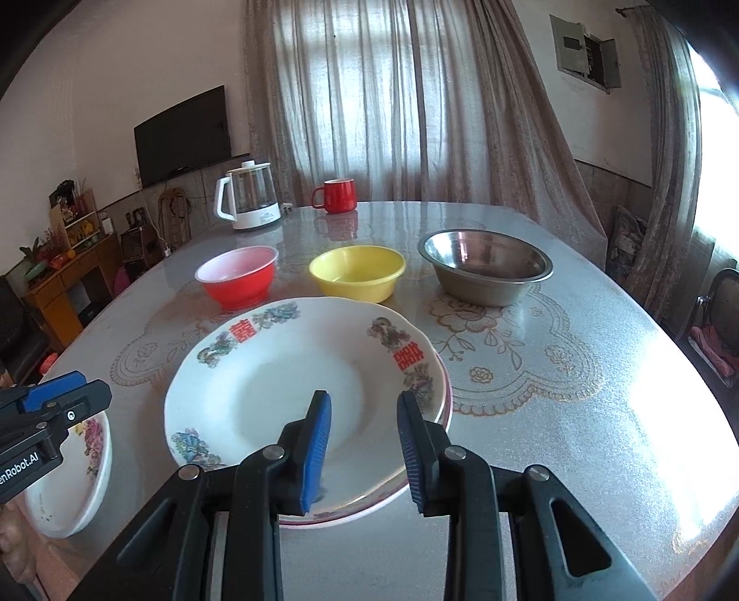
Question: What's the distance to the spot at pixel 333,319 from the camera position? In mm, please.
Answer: 249 mm

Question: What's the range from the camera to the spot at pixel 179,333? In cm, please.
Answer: 31 cm

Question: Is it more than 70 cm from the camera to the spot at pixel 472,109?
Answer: yes

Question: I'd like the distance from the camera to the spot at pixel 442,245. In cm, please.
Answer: 37 cm

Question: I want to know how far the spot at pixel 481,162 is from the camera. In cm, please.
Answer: 146 cm

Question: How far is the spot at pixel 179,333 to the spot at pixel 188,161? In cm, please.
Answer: 218 cm

